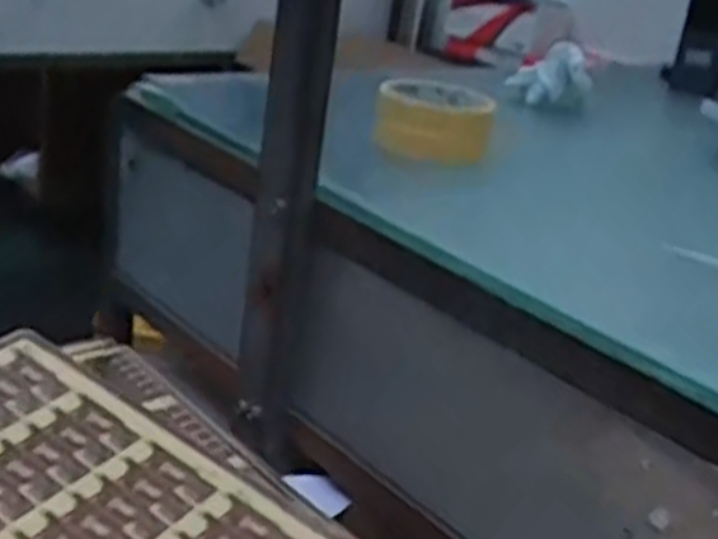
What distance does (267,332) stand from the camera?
2.221 feet

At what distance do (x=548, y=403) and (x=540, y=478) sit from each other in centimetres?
4.4

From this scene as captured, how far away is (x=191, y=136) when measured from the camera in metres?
0.74

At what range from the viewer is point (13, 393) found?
0.42 meters

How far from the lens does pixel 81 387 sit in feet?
1.43

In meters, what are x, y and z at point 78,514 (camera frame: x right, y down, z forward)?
(-0.104, 0.090, 0.377)

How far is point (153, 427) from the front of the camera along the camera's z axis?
16.42 inches

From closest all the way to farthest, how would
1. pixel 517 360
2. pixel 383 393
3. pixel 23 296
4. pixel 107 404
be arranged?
pixel 107 404
pixel 517 360
pixel 383 393
pixel 23 296

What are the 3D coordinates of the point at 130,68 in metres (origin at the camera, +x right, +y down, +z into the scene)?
(-0.399, -0.352, 1.782)

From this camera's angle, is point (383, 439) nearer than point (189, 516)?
No

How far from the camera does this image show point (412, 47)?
166.3cm

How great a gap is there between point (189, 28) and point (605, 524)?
3.938 ft

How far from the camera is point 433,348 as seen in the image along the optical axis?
0.58 m

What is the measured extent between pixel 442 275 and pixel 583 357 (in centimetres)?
9.8

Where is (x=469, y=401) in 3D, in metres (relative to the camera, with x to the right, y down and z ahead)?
(0.062, 0.074, 0.568)

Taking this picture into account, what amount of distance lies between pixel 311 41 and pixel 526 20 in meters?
0.91

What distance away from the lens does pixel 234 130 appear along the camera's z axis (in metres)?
0.71

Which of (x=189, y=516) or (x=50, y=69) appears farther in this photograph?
(x=50, y=69)

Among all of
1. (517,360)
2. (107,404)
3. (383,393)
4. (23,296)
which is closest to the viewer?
(107,404)

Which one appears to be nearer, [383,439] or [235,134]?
[383,439]

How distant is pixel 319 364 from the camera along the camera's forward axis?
0.65m

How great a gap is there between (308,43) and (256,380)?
9.30 inches
